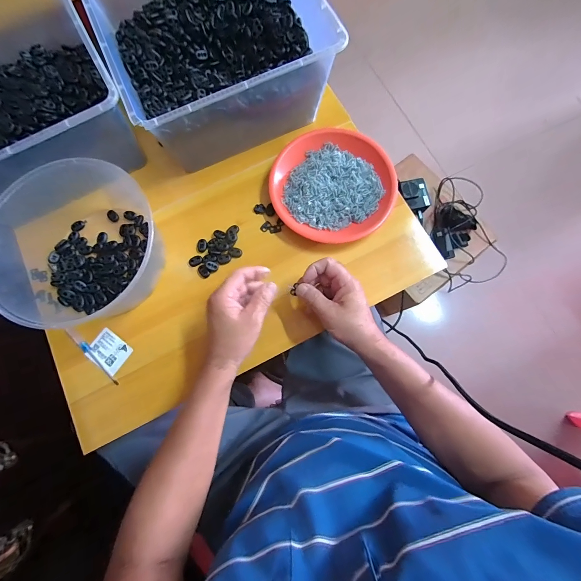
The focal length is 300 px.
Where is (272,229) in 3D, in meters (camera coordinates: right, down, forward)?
(-0.030, -0.099, 0.475)

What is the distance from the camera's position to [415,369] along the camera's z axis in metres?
0.368

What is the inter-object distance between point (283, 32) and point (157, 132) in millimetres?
249

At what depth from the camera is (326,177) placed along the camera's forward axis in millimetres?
464

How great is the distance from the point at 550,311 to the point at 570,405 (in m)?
0.267

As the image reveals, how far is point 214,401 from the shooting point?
0.345 m

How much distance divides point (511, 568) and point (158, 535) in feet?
0.989

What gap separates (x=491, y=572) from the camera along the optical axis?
0.643 feet

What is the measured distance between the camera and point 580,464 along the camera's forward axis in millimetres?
179

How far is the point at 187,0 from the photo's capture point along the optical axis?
45.1cm

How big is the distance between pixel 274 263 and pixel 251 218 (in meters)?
0.085

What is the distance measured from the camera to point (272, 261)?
0.468m

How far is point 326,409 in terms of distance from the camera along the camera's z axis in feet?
1.670

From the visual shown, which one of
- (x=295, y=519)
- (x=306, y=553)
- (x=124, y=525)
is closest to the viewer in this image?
(x=306, y=553)

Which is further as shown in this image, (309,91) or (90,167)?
(309,91)

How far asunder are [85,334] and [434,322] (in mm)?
1047

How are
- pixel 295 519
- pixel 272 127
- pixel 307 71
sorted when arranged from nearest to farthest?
pixel 295 519 < pixel 307 71 < pixel 272 127

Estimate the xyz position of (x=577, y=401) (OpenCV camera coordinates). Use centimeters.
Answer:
(80.7, 31.3, 87.0)

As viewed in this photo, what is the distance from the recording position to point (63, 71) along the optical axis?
48.3cm

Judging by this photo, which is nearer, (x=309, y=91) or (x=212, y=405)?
(x=212, y=405)

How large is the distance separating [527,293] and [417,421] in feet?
2.790

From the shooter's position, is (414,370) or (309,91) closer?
(414,370)

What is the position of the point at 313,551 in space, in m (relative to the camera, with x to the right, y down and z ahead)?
(0.018, 0.213, 0.249)
